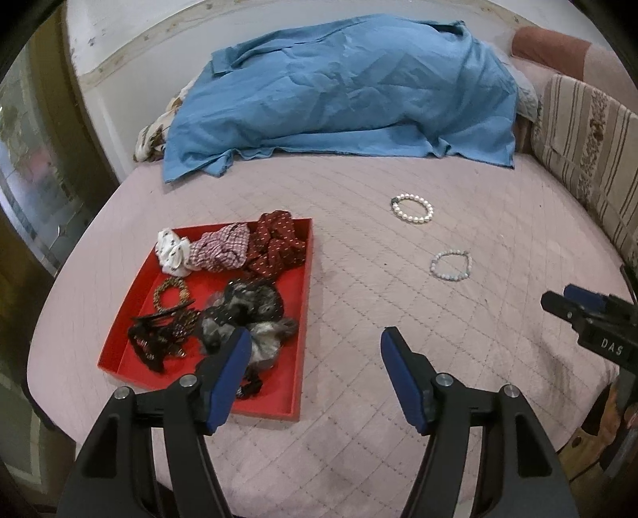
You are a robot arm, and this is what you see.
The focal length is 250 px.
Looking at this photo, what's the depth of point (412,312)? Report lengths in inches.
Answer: Looks like 9.6 inches.
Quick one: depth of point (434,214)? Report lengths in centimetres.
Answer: About 34.8 centimetres from the camera.
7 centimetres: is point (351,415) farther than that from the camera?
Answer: yep
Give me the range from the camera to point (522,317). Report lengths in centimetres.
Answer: Estimated at 21.3 centimetres.
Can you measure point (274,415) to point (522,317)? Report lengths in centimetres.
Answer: They're about 29.0 centimetres apart.
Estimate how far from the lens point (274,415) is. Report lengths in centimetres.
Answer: Roughly 15.9 centimetres.
